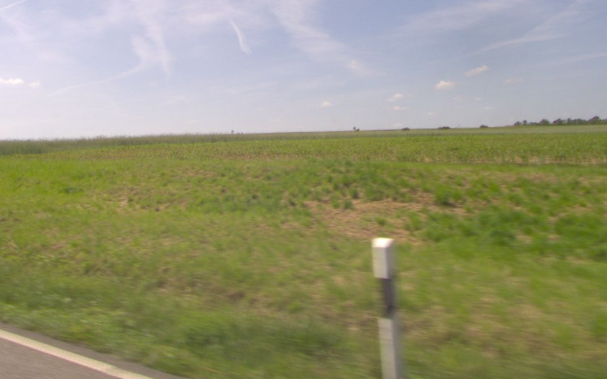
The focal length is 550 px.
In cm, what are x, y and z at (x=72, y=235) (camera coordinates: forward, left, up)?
(980, 427, -83)

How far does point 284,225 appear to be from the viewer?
11.5 meters

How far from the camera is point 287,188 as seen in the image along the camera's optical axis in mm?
15831

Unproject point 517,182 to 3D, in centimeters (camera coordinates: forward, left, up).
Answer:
(1633, -593, 20)

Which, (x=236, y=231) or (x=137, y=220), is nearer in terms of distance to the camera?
(x=236, y=231)

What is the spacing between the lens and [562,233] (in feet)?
39.0

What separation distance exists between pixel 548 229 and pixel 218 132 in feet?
144

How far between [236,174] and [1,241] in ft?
28.3

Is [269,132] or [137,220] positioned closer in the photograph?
[137,220]

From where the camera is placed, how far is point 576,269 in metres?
8.32

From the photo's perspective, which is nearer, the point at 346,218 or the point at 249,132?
the point at 346,218

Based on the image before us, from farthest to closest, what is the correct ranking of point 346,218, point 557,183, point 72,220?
point 557,183 > point 346,218 > point 72,220

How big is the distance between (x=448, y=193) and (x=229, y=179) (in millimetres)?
6337

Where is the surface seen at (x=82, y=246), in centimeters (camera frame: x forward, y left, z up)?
(873, 361, -92)

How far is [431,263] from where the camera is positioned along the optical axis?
8.05 meters

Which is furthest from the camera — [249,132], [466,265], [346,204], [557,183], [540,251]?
[249,132]

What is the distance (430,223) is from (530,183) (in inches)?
211

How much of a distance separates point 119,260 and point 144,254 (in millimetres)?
384

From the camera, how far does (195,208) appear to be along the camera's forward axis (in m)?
13.7

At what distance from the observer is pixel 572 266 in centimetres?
902

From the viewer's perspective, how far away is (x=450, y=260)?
818cm

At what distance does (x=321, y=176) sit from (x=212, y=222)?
18.6ft

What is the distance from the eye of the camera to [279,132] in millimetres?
58516
